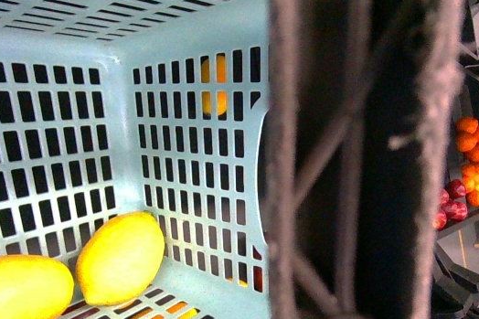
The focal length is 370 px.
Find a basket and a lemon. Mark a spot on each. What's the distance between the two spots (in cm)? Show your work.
Basket: at (108, 122), depth: about 31.8 cm
Lemon: at (120, 260), depth: about 29.8 cm
Difference in the image plane: about 11.9 cm
Depth difference = 31.8 - 29.8 = 2.0 cm
Total distance = sqrt(difference in the image plane^2 + depth difference^2) = sqrt(11.9^2 + 2.0^2) = 12.1 cm
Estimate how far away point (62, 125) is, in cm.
28.7
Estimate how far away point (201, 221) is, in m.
0.314
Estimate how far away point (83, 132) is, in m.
0.304
